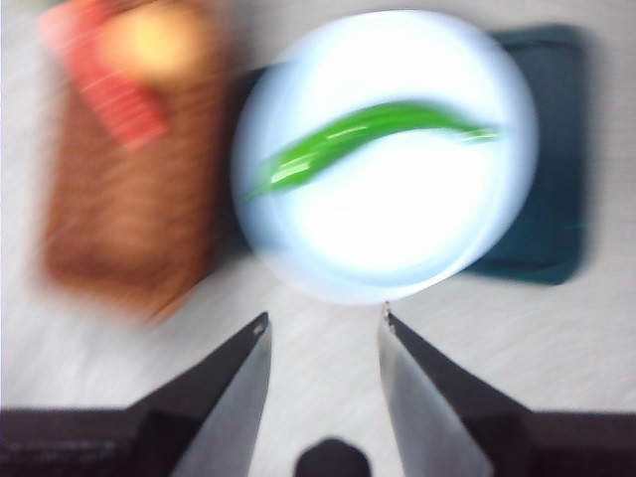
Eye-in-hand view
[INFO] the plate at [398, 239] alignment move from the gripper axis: right by 5.1 cm, then down by 4.4 cm
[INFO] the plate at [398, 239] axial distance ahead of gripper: 18.8 cm
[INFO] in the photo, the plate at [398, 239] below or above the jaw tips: above
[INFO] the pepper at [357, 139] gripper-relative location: right by 2.1 cm, then up by 2.2 cm, then forward by 21.3 cm
